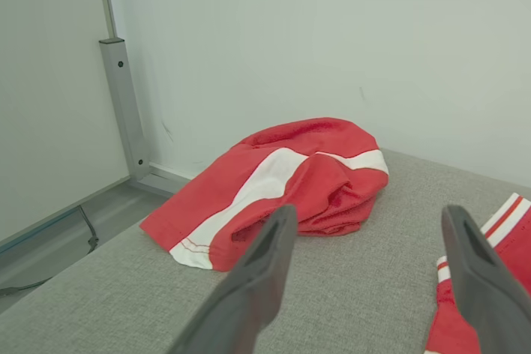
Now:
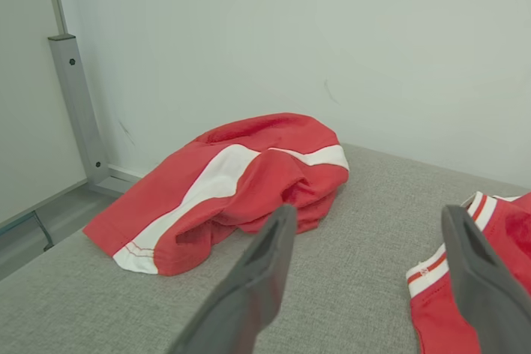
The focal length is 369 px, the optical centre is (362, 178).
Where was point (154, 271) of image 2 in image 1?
[209, 267]
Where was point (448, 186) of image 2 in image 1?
[485, 193]
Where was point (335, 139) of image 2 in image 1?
[375, 144]
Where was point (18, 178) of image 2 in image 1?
[67, 174]
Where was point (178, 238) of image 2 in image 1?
[232, 237]
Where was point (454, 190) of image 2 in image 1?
[490, 197]
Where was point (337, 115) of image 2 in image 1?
[373, 119]
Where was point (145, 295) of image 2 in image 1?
[201, 289]
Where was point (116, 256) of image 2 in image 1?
[172, 251]
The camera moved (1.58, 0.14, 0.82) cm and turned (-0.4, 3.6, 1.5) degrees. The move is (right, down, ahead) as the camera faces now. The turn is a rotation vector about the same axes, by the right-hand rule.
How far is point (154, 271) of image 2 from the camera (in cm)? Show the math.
Match in image 1: (209, 267)
Lens distortion: small
With the camera's turn undone = (209, 267) rotated by (0.4, -3.6, -1.5) degrees = (184, 271)
Shift in x = 184 − 154 = 30 px
Pixels from centre = 184 − 362 = -178 px
Depth = (focal length × move right − pixels from centre × move ahead) ÷ shift = (369 × 1.58 − (-178) × 0.82) ÷ 30 = (583.02 − (-145.96)) ÷ 30 = 728.98 ÷ 30 = 24.3 cm
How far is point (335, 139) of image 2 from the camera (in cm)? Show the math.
Match in image 1: (375, 144)
Lens distortion: small
With the camera's turn undone = (375, 144) rotated by (0.4, -3.6, -1.5) degrees = (351, 141)
Shift in x = 351 − 335 = 16 px
Pixels from centre = 351 − 362 = -11 px
Depth = (focal length × move right − pixels from centre × move ahead) ÷ shift = (369 × 1.58 − (-11) × 0.82) ÷ 16 = (583.02 − (-9.02)) ÷ 16 = 592.04 ÷ 16 = 37.0 cm
